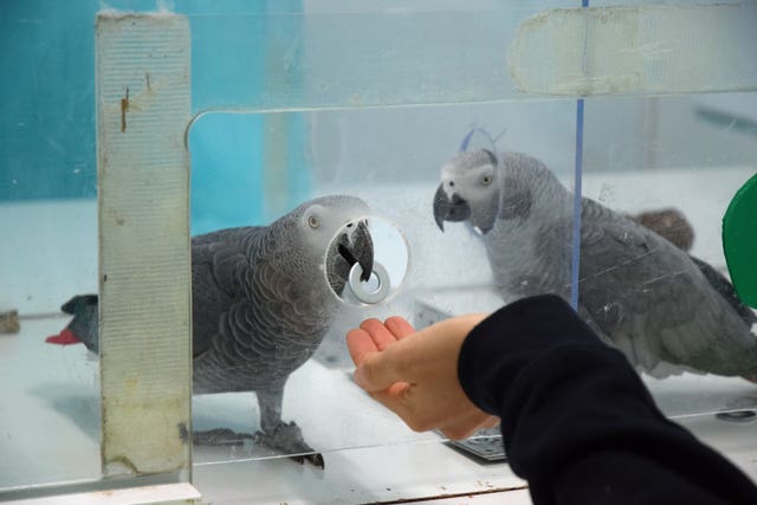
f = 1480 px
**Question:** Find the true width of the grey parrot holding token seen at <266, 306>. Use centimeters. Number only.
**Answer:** 11

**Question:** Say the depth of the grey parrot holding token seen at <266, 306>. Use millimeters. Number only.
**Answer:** 1098

